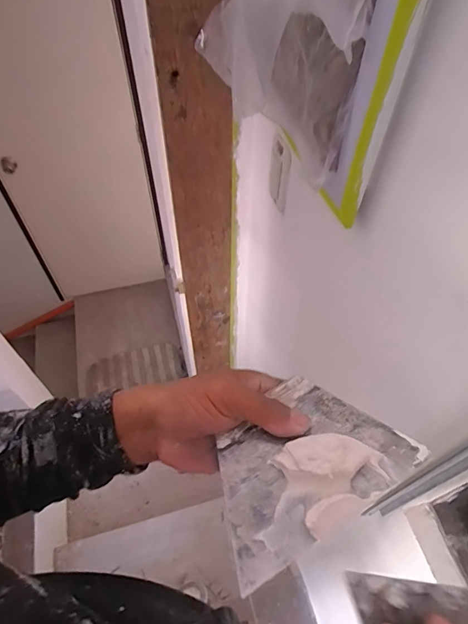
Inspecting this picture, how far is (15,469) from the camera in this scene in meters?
0.31

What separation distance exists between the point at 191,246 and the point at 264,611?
1097mm

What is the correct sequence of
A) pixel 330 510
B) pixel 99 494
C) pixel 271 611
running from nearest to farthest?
pixel 330 510 → pixel 271 611 → pixel 99 494

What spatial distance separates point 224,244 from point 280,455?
0.77m

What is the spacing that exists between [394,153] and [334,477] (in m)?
0.29

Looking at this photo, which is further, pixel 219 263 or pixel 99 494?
pixel 99 494

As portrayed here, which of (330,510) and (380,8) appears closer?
(330,510)

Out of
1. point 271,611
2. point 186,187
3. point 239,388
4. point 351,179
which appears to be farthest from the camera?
point 271,611

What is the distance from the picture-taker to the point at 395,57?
0.999 ft

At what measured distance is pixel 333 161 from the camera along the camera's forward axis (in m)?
0.40

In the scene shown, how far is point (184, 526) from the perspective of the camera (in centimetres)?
152.6

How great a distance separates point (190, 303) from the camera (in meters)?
1.18

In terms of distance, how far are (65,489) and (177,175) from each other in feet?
2.17

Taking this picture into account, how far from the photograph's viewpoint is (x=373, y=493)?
256 mm

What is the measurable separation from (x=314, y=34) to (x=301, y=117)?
0.245ft

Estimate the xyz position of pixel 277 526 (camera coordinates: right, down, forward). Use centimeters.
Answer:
(2.6, 13.2, 24.9)

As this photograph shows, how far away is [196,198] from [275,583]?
45.06 inches

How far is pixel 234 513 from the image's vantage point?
0.847 ft

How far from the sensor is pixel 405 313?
0.43 meters

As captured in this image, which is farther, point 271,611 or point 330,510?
point 271,611

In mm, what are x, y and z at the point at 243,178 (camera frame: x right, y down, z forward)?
(20, -280, 851)

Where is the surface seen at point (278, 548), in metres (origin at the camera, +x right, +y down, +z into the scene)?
(0.027, 0.140, 0.241)

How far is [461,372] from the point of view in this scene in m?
0.35
